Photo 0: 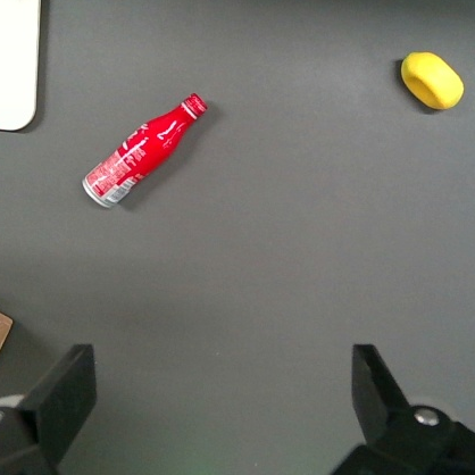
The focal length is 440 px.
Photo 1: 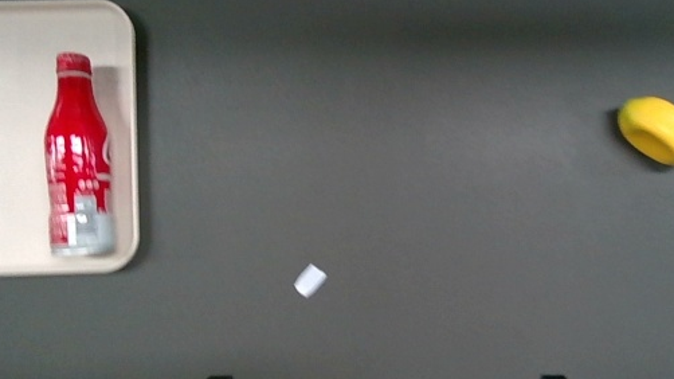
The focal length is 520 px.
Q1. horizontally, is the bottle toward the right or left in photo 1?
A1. left

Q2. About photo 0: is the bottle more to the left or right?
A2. left

